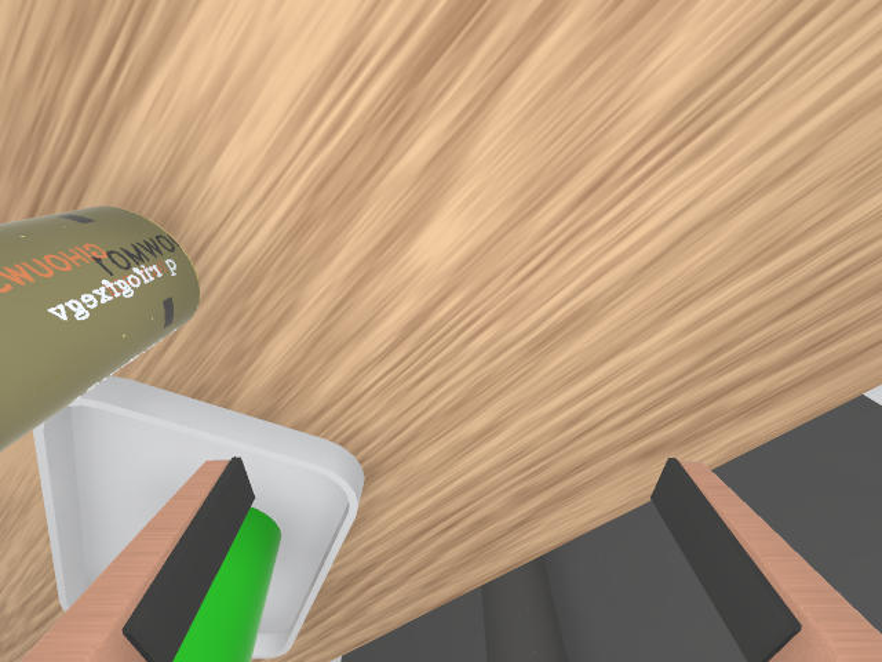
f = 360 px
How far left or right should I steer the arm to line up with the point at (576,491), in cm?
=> Estimate: 7.7 centimetres to the right.
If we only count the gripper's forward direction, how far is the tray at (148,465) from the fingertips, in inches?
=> The tray at (148,465): 3.1 inches.
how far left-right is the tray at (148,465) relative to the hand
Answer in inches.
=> Best guess: 6.6 inches to the left.
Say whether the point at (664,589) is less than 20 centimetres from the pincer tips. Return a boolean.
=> False
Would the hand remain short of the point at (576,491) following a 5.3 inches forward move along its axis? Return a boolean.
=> False
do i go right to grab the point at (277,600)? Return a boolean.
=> False
